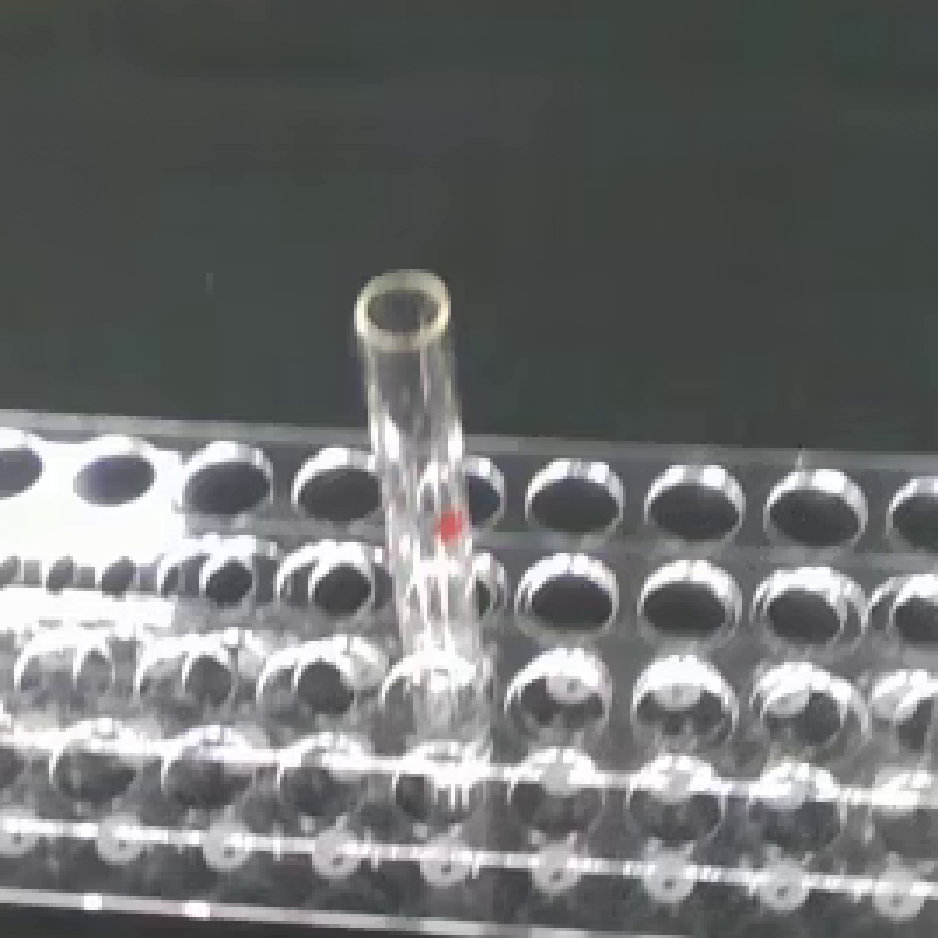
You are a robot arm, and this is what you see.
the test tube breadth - 1.6 cm
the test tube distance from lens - 36.8 cm
